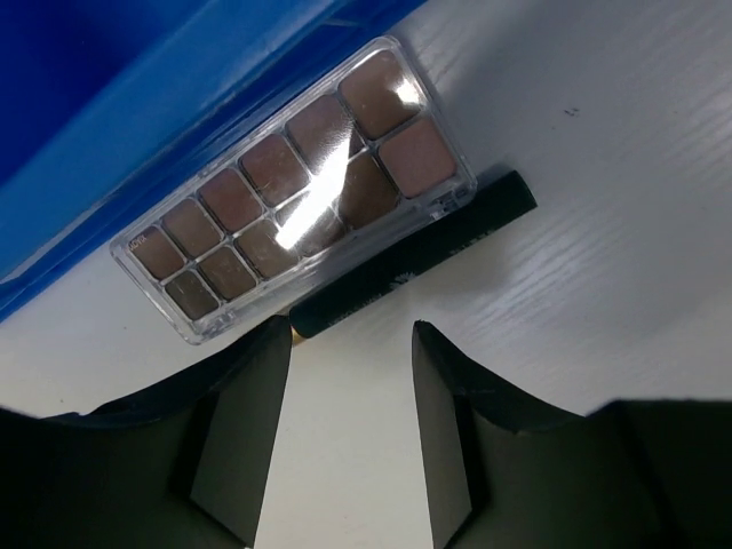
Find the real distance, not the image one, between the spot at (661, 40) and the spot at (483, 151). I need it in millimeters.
Around 50 mm

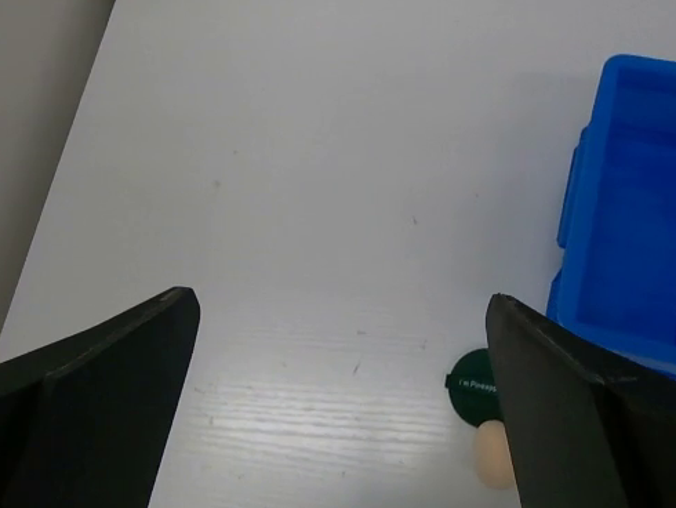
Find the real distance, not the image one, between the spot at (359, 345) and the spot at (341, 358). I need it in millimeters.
Around 16 mm

